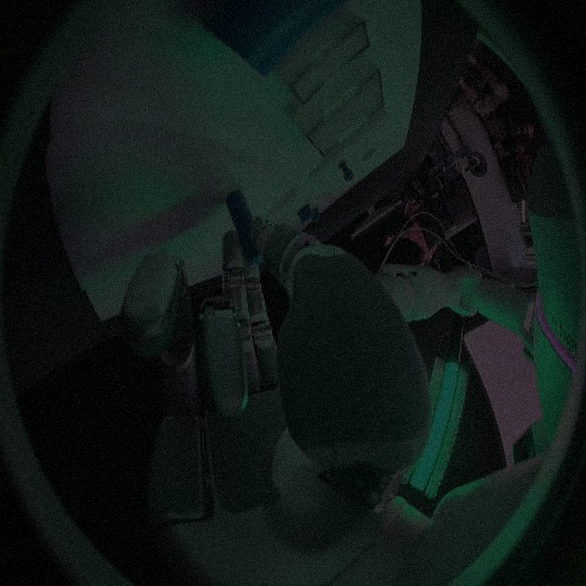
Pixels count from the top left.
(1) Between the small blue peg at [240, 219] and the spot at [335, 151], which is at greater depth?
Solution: The spot at [335, 151]
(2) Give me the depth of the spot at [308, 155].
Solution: 0.146 meters
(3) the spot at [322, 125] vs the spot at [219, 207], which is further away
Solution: The spot at [219, 207]
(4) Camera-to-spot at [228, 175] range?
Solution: 0.114 meters
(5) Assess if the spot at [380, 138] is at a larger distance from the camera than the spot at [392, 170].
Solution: No
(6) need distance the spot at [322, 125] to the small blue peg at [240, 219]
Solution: 0.088 meters
